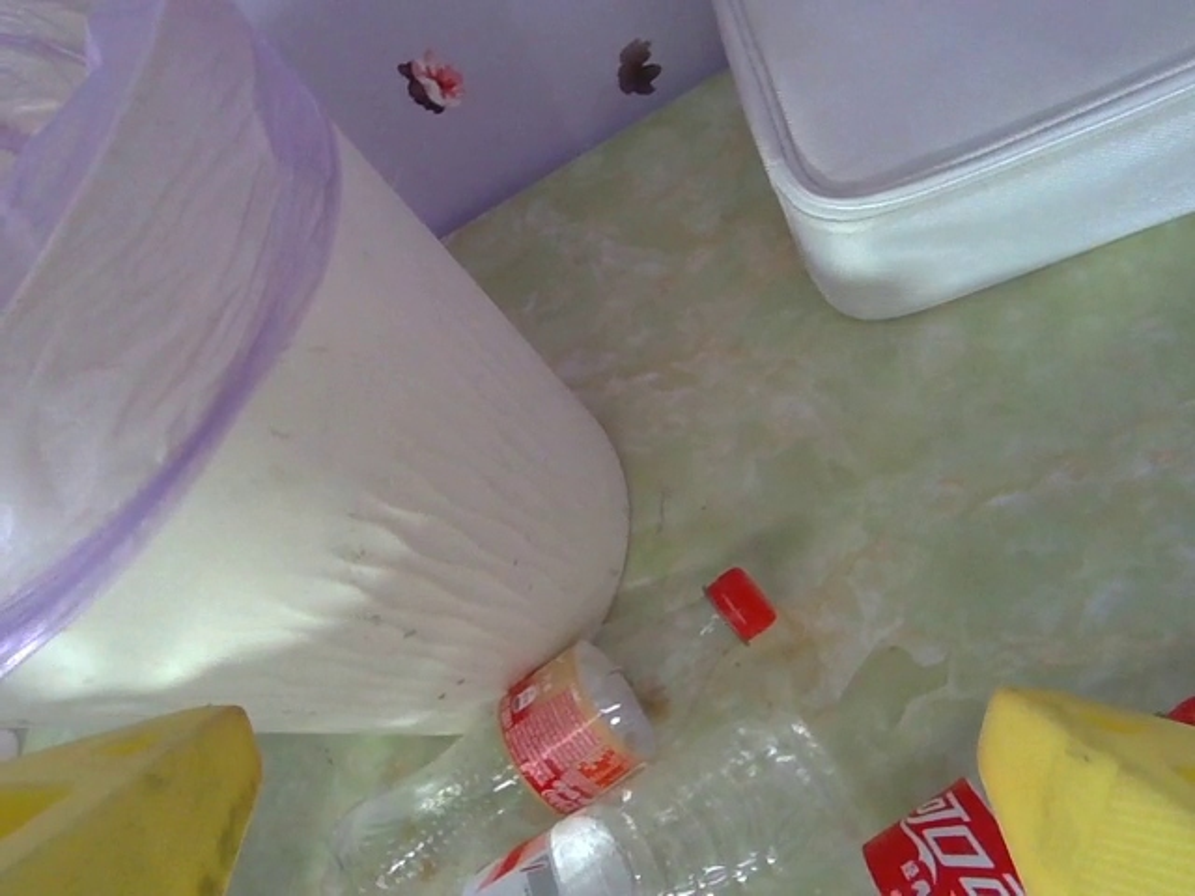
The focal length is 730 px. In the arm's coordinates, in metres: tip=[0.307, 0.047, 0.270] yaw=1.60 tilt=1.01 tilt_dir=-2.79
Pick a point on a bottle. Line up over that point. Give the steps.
Bottle: pixel (590, 714)
Where the gripper would land: (906, 804)
Offset right in the image: about -0.110 m
Offset up in the image: about 0.037 m
Image right, in the arm's axes = (cos(yaw), sin(yaw)) = (cos(1.60), sin(1.60)) = (-0.029, 1.000)
Image up, in the arm's axes = (-sin(yaw), cos(yaw)) = (-1.000, -0.029)
Move = offset right * image right + offset up * image up = -0.110 * (-0.029, 1.000) + 0.037 * (-1.000, -0.029) = (-0.034, -0.111) m
Goal = tip + move = (0.307, 0.047) + (-0.034, -0.111) = (0.273, -0.064) m
Distance to move = sqrt((-0.034)^2 + (-0.111)^2) = 0.116 m
Already lined up (within 0.02 m)? 0.116 >= 0.02, so no
